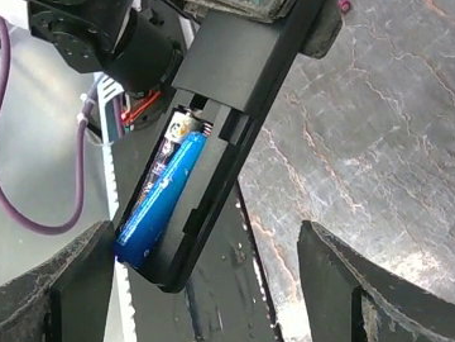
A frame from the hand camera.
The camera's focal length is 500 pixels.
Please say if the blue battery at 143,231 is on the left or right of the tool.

Left.

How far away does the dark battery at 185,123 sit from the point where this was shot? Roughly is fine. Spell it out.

Fifteen centimetres.

